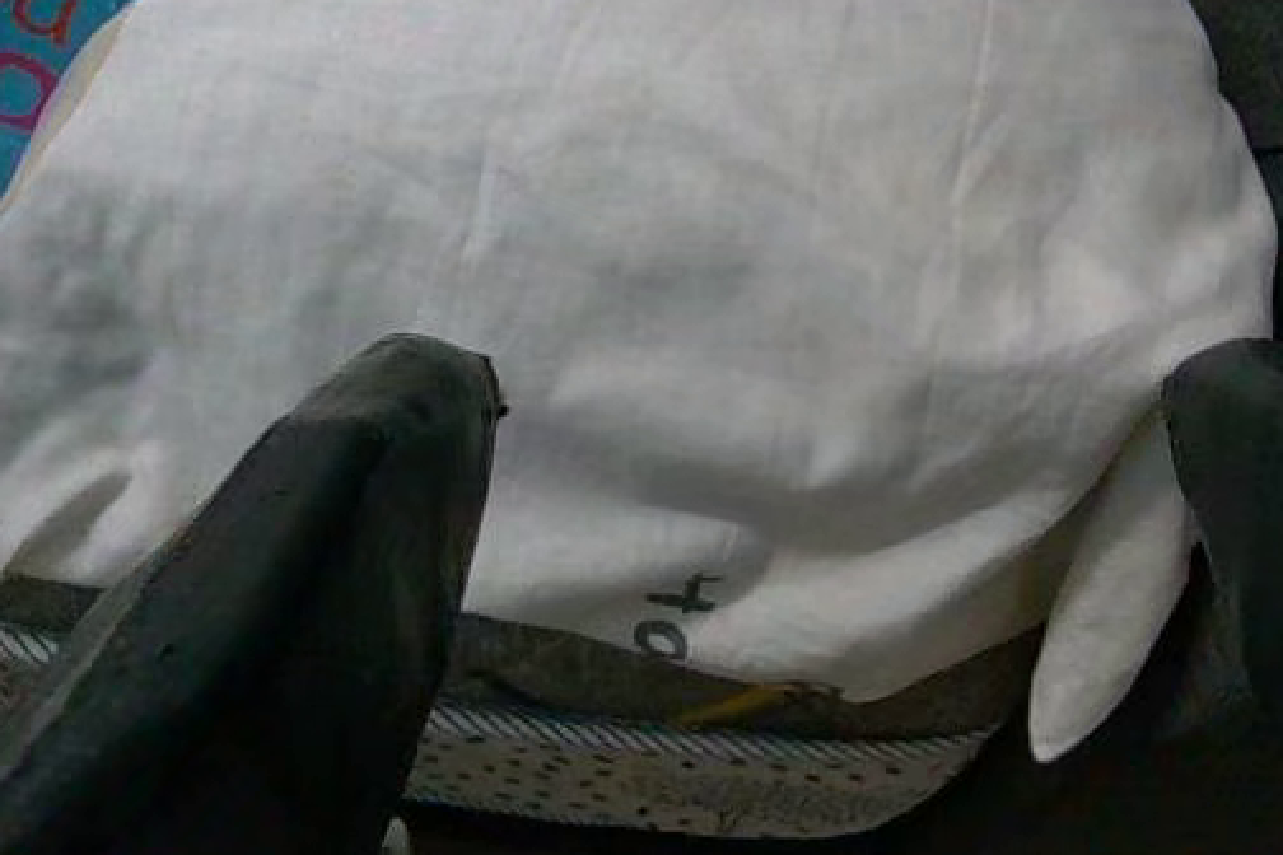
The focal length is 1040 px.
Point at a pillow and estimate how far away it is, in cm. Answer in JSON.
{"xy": [714, 138], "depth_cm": 24.0}
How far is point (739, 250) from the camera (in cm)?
23.7
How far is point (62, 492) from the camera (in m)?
0.259
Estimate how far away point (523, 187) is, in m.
0.238
